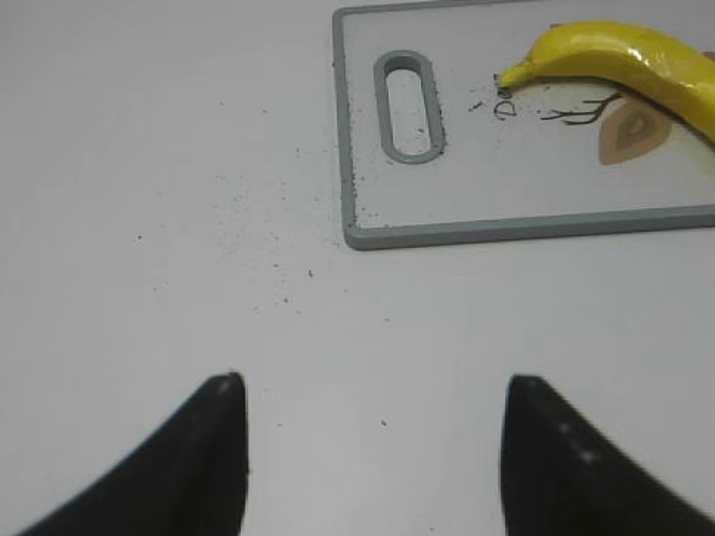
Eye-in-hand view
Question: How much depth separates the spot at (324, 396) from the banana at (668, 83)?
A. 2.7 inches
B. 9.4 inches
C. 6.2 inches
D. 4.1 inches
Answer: A.

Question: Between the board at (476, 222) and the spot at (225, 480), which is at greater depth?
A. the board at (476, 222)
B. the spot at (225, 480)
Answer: A.

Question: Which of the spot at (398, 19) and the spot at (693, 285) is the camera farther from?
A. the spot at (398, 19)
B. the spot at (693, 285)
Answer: A.

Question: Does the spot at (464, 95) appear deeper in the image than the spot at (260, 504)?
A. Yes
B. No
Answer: A.

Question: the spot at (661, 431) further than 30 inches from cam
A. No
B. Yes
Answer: A.

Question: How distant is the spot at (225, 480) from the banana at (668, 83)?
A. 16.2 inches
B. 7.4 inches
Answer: A.

